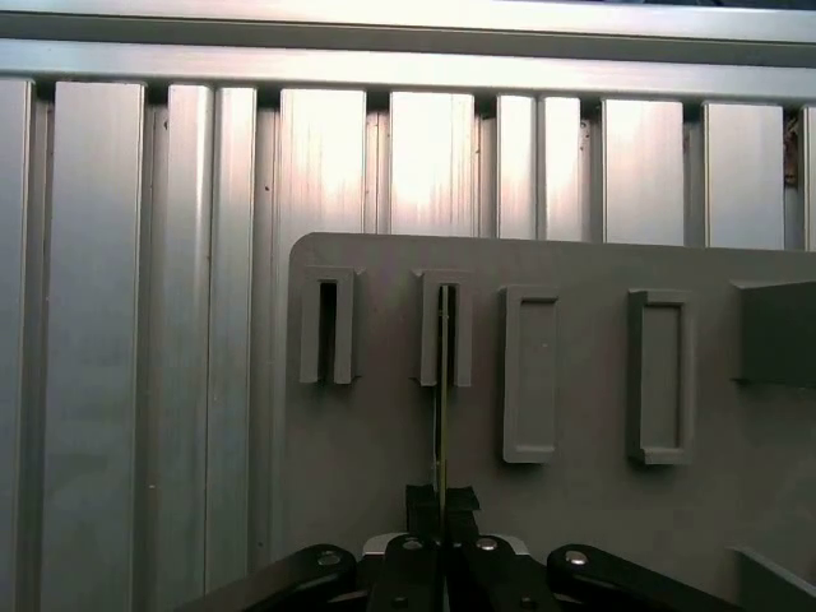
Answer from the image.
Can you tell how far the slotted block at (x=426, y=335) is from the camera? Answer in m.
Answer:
~0.154m.
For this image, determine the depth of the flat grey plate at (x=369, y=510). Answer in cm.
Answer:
~17.2cm.
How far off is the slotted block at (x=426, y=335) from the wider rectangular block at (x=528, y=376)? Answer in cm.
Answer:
~3.9cm.
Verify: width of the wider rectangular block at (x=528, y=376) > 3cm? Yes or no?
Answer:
No.
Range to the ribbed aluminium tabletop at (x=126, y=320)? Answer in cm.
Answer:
~17.8cm.
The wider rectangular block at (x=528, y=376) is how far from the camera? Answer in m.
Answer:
~0.167m.
